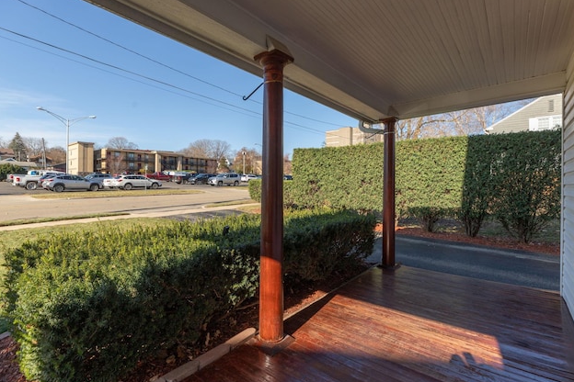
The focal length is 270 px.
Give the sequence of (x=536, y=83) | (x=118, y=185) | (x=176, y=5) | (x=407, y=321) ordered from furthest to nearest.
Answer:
1. (x=118, y=185)
2. (x=536, y=83)
3. (x=407, y=321)
4. (x=176, y=5)

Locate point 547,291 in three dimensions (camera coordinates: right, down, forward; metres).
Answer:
(3.20, 1.24, 3.31)

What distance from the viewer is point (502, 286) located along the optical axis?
349 cm

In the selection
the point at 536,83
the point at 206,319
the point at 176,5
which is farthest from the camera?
the point at 536,83

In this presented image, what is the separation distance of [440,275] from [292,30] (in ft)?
12.3

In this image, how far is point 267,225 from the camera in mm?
2143

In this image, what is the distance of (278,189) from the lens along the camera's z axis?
215 centimetres

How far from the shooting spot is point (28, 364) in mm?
1362

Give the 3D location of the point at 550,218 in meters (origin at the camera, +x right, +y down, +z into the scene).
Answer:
(5.44, 0.56, 5.57)

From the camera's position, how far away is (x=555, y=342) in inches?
86.4

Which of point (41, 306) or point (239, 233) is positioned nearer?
point (41, 306)

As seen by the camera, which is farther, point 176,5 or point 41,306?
point 176,5

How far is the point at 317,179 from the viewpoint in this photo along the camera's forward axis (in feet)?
30.8

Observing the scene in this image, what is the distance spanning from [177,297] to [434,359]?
6.24ft

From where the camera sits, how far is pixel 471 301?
300 centimetres

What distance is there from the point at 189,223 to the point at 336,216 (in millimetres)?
2031

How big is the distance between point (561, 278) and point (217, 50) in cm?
448

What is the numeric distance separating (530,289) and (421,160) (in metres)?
4.33

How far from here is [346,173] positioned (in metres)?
8.67

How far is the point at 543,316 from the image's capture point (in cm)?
266

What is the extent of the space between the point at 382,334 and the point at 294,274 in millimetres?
1130

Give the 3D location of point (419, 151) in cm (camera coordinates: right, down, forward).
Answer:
(351, -106, 720)
